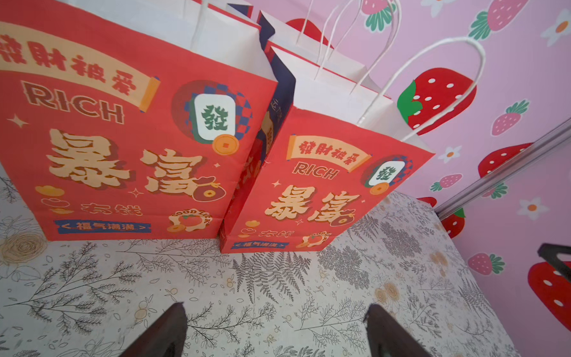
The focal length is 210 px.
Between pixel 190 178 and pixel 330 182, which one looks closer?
pixel 190 178

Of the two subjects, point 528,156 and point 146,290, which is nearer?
point 146,290

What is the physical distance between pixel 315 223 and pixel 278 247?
0.284 ft

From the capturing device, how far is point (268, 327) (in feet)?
1.000

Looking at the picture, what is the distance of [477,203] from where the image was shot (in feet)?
2.437

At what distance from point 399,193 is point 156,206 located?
0.710 metres

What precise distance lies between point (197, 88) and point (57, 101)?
0.311 feet

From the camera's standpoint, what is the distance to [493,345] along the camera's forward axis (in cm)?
46.8

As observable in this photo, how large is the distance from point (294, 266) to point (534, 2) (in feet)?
2.100

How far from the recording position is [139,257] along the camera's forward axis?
291 mm

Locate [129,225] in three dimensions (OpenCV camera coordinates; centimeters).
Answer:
(-20.4, 5.8, 27.4)

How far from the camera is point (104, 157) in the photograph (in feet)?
0.630

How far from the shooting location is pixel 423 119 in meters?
0.575

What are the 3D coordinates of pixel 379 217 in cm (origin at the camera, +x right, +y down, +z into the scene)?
(25.9, 10.3, 59.0)

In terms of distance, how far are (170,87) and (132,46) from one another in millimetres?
30

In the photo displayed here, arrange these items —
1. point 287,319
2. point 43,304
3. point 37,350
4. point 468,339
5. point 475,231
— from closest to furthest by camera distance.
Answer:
point 37,350 < point 43,304 < point 287,319 < point 468,339 < point 475,231

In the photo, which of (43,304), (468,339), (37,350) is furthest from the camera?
(468,339)

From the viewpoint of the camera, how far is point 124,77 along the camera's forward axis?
0.150 m

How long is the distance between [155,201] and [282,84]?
0.623 feet

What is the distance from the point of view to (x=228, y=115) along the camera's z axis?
0.191 meters

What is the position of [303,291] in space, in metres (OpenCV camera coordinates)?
(0.030, 0.183, 0.362)

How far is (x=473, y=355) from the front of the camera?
428 millimetres

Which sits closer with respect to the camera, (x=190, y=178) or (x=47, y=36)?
(x=47, y=36)
